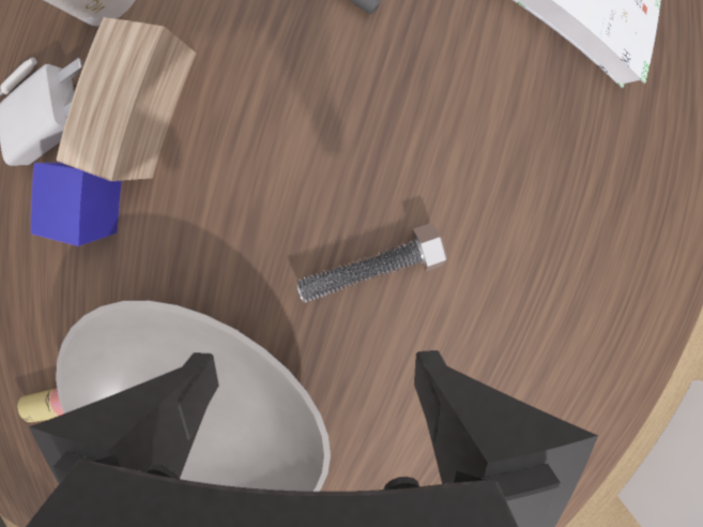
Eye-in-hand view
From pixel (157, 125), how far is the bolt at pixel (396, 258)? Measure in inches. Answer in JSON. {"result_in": 5.0}
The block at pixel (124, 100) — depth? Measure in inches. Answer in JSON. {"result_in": 4.4}
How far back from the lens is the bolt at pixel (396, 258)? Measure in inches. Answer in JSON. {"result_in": 6.3}
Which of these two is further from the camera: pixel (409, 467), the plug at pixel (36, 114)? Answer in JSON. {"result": "pixel (409, 467)"}
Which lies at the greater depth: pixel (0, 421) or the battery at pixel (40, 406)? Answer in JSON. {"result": "pixel (0, 421)"}
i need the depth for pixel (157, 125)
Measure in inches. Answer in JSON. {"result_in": 5.5}
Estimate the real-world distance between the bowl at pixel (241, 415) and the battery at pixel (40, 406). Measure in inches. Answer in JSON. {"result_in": 6.0}
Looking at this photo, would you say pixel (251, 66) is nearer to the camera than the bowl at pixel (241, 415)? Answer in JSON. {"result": true}
